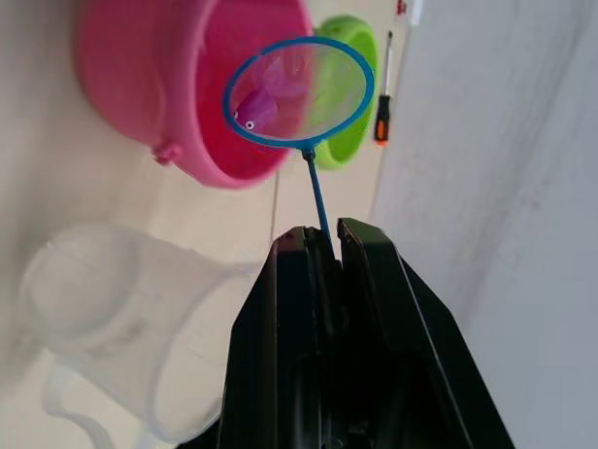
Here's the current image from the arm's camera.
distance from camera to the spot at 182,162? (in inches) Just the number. 6.6
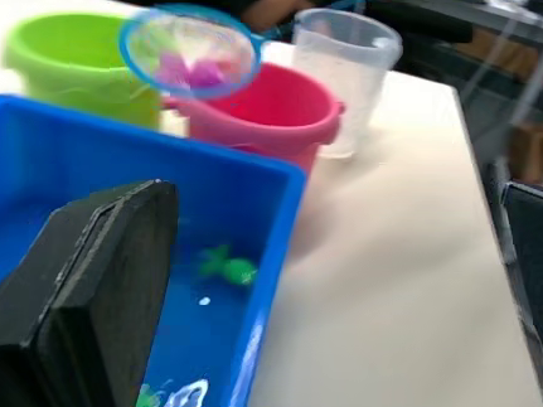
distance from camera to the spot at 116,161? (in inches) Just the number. 11.7
